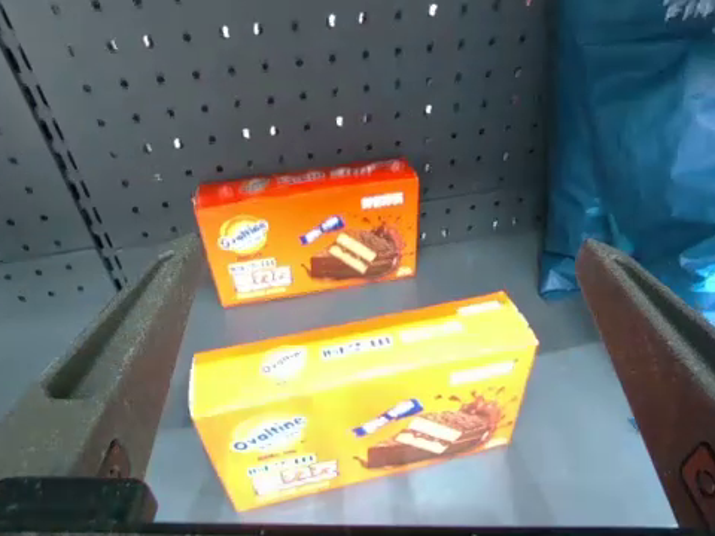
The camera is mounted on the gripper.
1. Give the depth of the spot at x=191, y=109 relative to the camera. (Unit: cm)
38.8 cm, roughly.
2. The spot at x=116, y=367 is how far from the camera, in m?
The camera is 0.080 m from the spot at x=116, y=367.
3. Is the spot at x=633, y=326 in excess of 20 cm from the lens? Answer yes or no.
No.
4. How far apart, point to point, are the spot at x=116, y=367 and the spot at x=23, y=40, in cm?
~36.4 cm
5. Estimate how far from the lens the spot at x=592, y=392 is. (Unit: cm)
Estimated at 34.7 cm.
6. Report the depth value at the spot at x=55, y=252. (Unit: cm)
Roughly 42.9 cm from the viewpoint.
